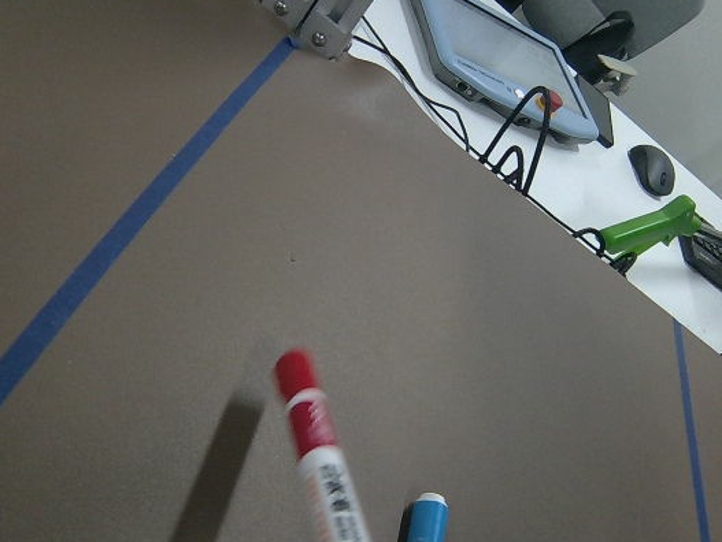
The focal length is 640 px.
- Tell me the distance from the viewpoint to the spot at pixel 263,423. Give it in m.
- around 0.271m
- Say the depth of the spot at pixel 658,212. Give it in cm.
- around 71.9cm
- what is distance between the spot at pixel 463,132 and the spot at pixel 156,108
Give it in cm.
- around 47.8cm
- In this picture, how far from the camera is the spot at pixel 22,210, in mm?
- around 258mm
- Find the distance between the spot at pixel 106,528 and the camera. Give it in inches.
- around 8.4in
